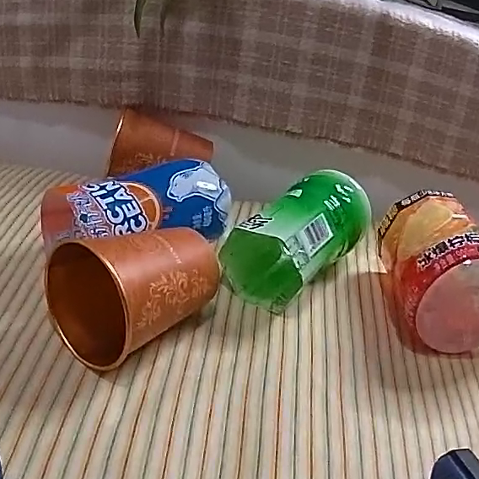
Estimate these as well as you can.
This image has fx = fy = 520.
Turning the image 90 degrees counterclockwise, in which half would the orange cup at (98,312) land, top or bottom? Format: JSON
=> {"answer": "bottom"}
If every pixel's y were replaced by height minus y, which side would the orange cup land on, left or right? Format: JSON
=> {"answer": "left"}
